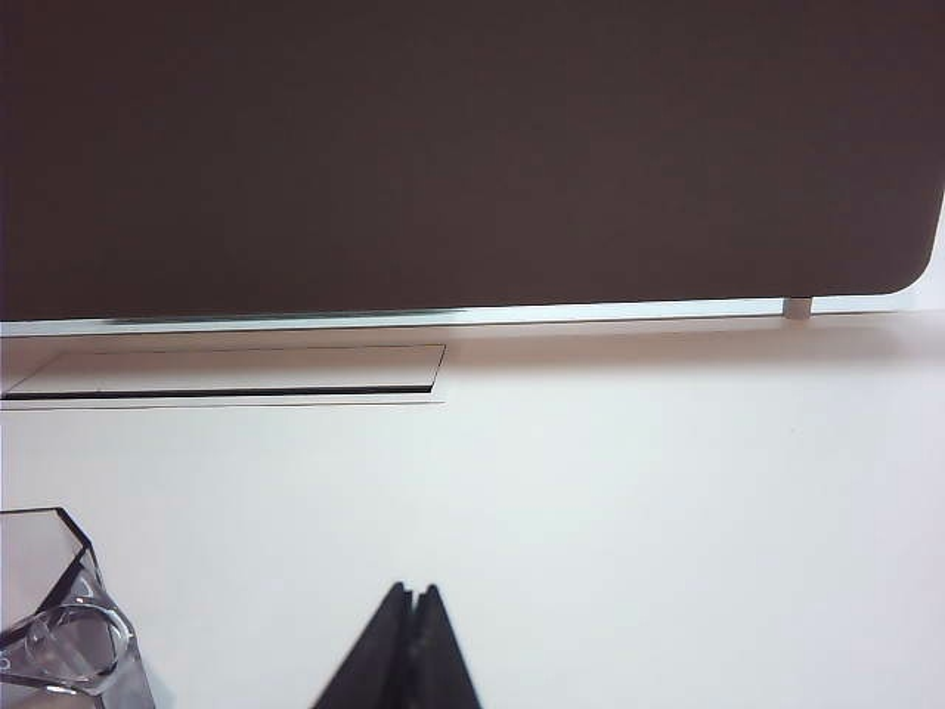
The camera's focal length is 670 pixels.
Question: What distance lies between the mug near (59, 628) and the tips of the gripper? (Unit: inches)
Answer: ~6.5 in

